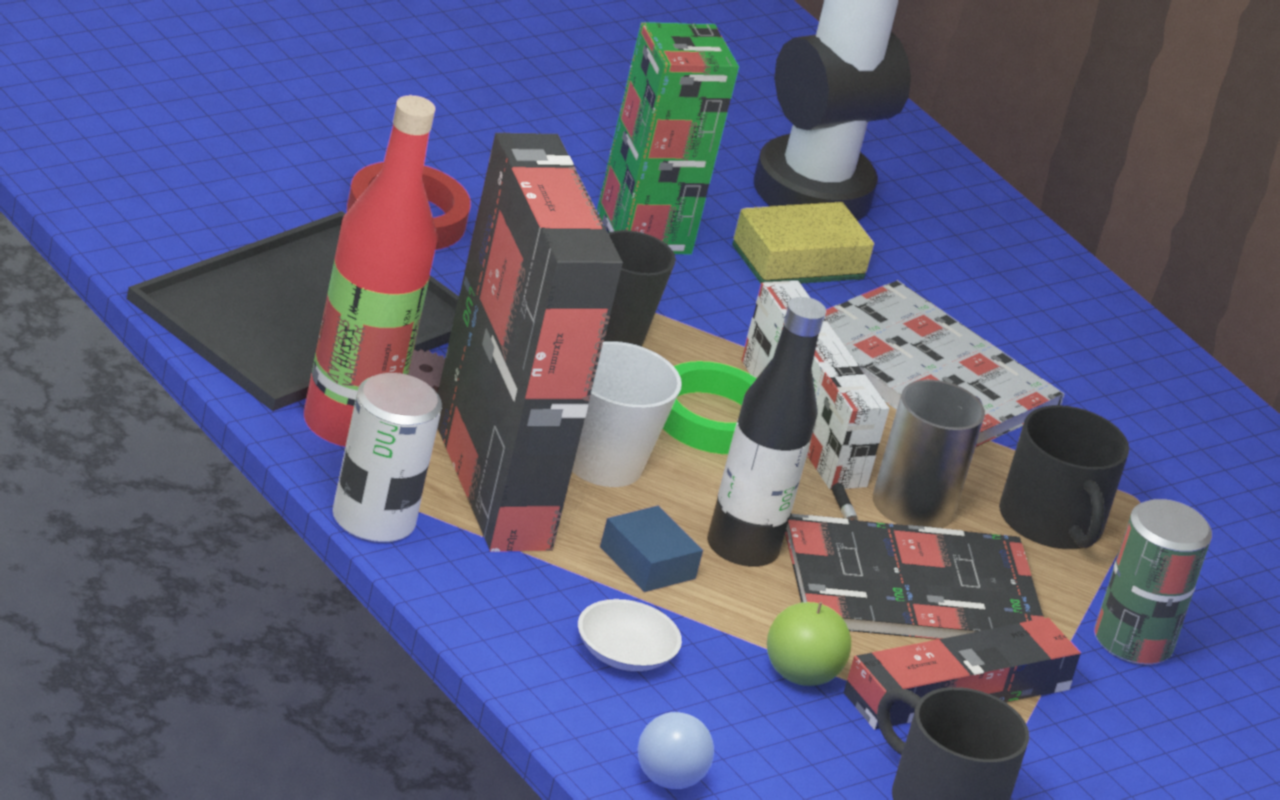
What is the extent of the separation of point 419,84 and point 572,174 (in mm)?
642

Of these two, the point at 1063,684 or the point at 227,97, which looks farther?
the point at 227,97

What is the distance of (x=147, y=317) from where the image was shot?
12.829 feet

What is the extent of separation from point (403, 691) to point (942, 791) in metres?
1.406

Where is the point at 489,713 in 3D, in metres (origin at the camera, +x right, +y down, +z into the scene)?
(-0.113, 0.236, 3.578)

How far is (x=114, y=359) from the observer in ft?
17.208

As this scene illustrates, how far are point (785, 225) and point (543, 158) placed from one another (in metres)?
0.500

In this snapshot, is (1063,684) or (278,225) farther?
(278,225)

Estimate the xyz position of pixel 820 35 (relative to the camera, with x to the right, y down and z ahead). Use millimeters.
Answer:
(159, -321, 4187)

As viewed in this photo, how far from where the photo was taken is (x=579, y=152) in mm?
4269

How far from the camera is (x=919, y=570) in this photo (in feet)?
12.516

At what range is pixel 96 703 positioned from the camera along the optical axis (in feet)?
15.562

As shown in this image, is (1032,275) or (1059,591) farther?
(1032,275)

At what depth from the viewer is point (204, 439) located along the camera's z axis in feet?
16.912

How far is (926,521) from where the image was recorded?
3881 millimetres

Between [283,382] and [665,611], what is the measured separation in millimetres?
387

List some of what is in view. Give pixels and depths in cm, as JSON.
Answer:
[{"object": "sponge", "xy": [802, 243], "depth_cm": 414.2}, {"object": "bowl", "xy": [629, 634], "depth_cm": 368.0}]

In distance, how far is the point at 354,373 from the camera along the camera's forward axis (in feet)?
12.390
